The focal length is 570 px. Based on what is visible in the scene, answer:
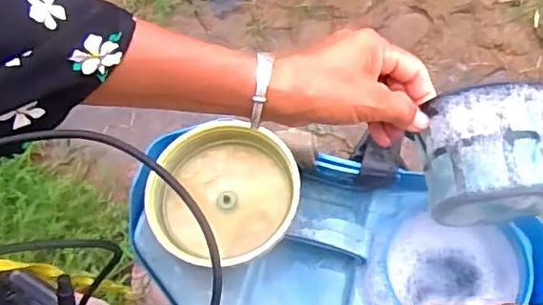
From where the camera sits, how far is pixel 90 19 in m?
0.359

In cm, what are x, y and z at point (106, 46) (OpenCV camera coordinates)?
(-10.5, -6.7, 36.4)

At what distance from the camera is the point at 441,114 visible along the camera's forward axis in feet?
1.380

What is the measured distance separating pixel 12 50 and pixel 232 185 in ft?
0.805

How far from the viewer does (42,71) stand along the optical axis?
13.62 inches

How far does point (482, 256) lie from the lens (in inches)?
21.49

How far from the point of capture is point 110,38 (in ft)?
1.194

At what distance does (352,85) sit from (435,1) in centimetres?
167.7

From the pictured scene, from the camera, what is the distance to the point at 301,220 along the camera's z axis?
509 mm

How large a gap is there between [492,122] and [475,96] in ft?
0.071

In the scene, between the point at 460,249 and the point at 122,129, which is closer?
the point at 460,249

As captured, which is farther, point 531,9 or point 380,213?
point 531,9

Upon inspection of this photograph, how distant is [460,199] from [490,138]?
4.8cm

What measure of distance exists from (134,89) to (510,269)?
386 mm

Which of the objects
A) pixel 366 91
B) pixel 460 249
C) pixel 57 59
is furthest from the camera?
pixel 460 249

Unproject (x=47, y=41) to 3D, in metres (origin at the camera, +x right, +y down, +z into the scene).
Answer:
(-0.136, -0.067, 0.346)

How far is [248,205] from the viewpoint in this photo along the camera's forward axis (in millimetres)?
527

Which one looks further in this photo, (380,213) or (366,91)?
(380,213)

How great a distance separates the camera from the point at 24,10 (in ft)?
1.147

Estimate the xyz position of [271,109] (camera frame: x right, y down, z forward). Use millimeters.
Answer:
(0, -30, 396)

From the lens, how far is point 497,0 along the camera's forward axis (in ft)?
6.214

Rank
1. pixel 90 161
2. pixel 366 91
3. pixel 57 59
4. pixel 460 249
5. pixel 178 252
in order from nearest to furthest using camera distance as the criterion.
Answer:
pixel 57 59 → pixel 366 91 → pixel 178 252 → pixel 460 249 → pixel 90 161

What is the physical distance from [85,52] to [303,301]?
0.307 meters
